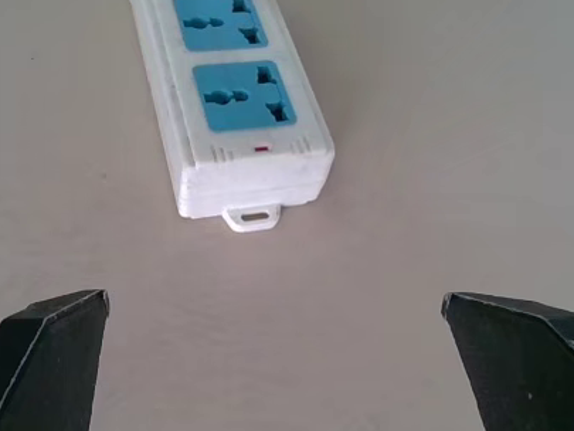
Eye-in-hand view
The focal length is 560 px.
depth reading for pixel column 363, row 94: 0.294 m.
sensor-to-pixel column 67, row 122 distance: 0.241 m.
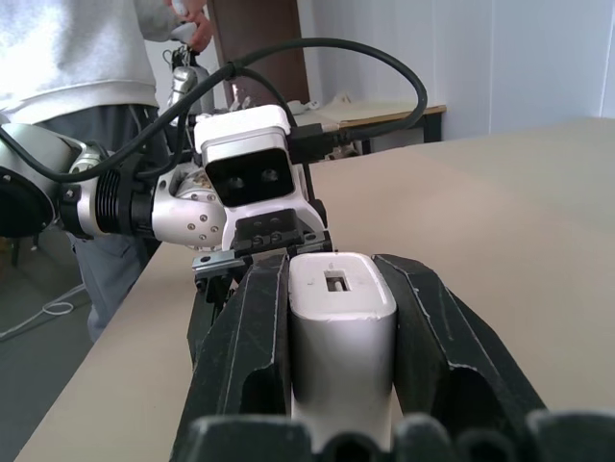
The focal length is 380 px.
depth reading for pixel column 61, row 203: 0.279 m.
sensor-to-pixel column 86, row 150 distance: 0.294 m.
